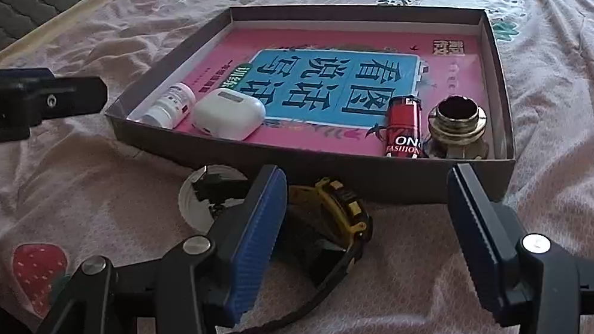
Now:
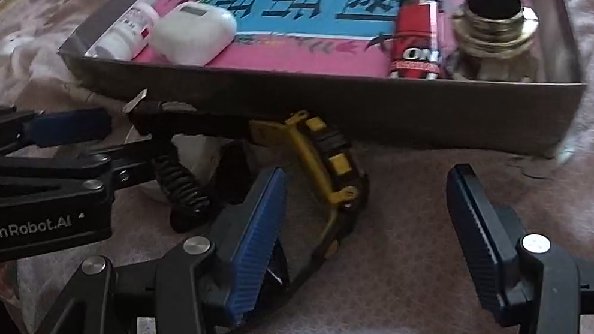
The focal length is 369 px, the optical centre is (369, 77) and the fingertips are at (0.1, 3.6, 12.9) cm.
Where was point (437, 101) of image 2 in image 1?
[418, 172]
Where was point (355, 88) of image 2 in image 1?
[360, 164]
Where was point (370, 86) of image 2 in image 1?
[371, 162]
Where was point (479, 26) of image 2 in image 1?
[446, 123]
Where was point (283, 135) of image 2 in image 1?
[312, 194]
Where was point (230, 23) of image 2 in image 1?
[261, 110]
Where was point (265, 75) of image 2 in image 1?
[291, 151]
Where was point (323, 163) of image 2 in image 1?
[343, 207]
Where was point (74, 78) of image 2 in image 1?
[117, 137]
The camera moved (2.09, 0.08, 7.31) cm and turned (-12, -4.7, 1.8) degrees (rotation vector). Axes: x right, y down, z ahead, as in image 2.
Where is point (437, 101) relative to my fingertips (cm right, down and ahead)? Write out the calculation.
Match in image 1: (418, 172)
Lens distortion: too large to triangulate
Depth ≈ 12.6 cm
Right of the camera = (x - centre x) · depth / focal length = (437 - 369) · 12.6 / 369 = 2.3 cm
Down from the camera = (y - centre y) · depth / focal length = (101 - 77) · 12.6 / 369 = 0.8 cm
From the fingertips = (right, down, depth) - fingertips = (2.3, 0.8, 12.6) - (0.1, 3.6, 12.9) = (2.2, -2.8, -0.3) cm
Between the fingers? no
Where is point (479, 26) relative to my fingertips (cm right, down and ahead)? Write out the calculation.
Match in image 1: (446, 123)
Lens distortion: too large to triangulate
Depth ≈ 13.8 cm
Right of the camera ≈ 4.3 cm
Down from the camera ≈ -2.0 cm
From the fingertips = (right, down, depth) - fingertips = (4.3, -2.0, 13.8) - (0.1, 3.6, 12.9) = (4.2, -5.6, 0.9) cm
Between the fingers? no
